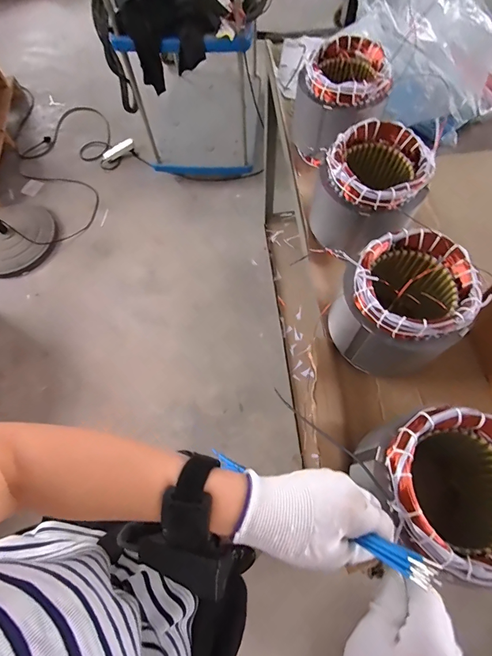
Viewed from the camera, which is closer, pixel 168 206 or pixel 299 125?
pixel 299 125

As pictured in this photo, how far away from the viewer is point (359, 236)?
1.680 ft

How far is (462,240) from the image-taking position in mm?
600

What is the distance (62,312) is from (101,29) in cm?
108.2

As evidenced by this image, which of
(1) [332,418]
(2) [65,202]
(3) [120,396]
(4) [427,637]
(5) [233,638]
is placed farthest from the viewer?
(2) [65,202]

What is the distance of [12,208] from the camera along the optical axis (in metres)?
1.728

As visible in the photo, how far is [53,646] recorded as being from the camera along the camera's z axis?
183 millimetres

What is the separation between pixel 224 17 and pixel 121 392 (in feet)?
4.727

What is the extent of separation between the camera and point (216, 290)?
163.9cm

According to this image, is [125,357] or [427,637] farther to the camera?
[125,357]

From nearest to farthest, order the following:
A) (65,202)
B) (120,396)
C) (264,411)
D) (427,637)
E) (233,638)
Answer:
(427,637) < (233,638) < (264,411) < (120,396) < (65,202)

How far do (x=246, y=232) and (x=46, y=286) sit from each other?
38.02 inches

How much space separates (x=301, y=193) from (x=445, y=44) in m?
0.329

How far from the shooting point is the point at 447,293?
1.403ft

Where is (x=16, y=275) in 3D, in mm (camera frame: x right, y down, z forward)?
(-1067, -245, 1624)

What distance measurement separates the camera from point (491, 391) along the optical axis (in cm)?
49.8

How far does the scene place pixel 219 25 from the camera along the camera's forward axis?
119.3cm

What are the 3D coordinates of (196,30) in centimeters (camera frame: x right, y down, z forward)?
(-17.1, -103.3, 121.5)

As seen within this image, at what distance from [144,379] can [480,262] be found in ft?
4.304

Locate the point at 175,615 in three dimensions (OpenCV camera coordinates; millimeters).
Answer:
(-75, 305, 371)

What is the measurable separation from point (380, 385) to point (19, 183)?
2.156 m

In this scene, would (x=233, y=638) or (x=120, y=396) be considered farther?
(x=120, y=396)

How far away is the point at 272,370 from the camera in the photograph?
4.560 ft
